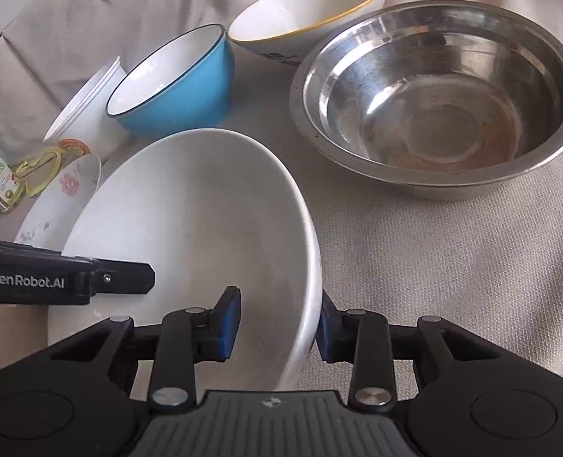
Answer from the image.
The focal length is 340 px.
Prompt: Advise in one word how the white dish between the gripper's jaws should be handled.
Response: Gently

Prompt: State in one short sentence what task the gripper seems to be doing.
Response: The gripper seems to be grasping a white dish by its rim.

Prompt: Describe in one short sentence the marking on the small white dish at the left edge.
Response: It has a pink flower design on its white surface.

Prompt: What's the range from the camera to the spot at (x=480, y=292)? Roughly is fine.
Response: approx. 15 centimetres

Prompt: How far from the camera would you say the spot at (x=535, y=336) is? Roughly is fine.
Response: approx. 13 centimetres

